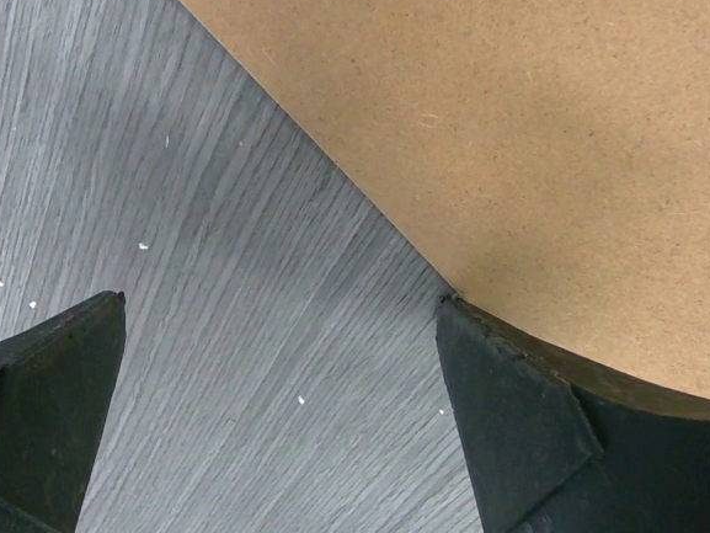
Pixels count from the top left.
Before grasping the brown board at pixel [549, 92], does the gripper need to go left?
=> no
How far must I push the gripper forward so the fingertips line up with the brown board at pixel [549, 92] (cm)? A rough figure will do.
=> 2
